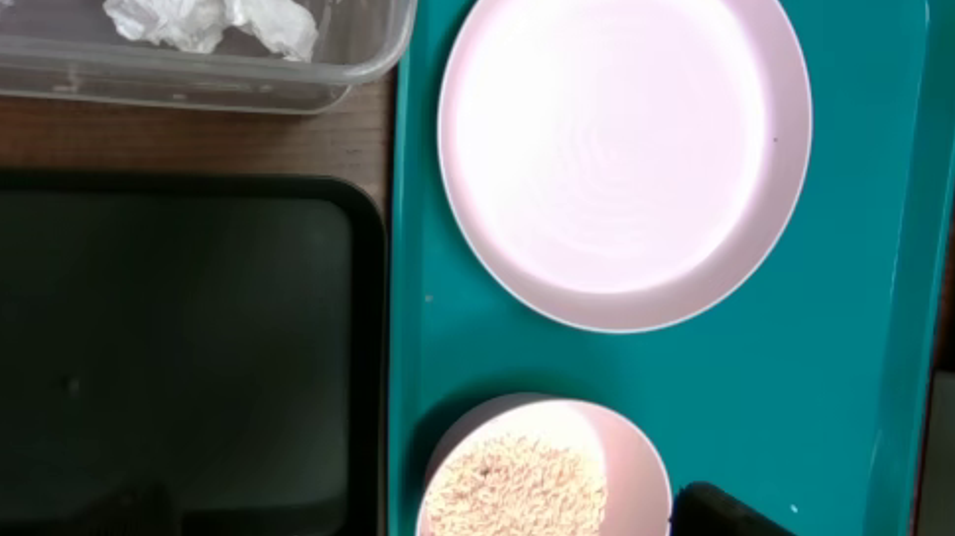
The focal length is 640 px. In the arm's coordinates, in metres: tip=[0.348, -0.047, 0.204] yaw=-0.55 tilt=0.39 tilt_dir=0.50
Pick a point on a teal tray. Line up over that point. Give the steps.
Teal tray: at (768, 391)
Spot straight below the gripper: (334, 300)
Error right in the image ~ 0.236 m
Error up in the image ~ -0.055 m
Image right, in the arm's axes = (cos(yaw), sin(yaw)) = (cos(-0.55), sin(-0.55)) = (0.853, -0.523)
Image up, in the arm's axes = (-sin(yaw), cos(yaw)) = (0.523, 0.853)
Move = error right * image right + error up * image up = 0.236 * (0.853, -0.523) + (-0.055) * (0.523, 0.853) = (0.173, -0.170) m
Goal = tip + move = (0.348, -0.047) + (0.173, -0.170) = (0.521, -0.217) m
Distance to move = sqrt(0.173**2 + (-0.170)**2) = 0.243 m
Lined up before the move (within 0.02 m)? 0.243 >= 0.02, so no
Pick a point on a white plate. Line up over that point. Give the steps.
White plate: at (625, 105)
Spot straight below the gripper: (334, 300)
Error right in the image ~ 0.139 m
Error up in the image ~ 0.093 m
Image right, in the arm's axes = (cos(yaw), sin(yaw)) = (cos(-0.55), sin(-0.55)) = (0.853, -0.523)
Image up, in the arm's axes = (-sin(yaw), cos(yaw)) = (0.523, 0.853)
Move = error right * image right + error up * image up = 0.139 * (0.853, -0.523) + 0.093 * (0.523, 0.853) = (0.167, 0.007) m
Goal = tip + move = (0.348, -0.047) + (0.167, 0.007) = (0.515, -0.040) m
Distance to move = sqrt(0.167**2 + 0.007**2) = 0.167 m
Lined up before the move (within 0.02 m)? 0.167 >= 0.02, so no
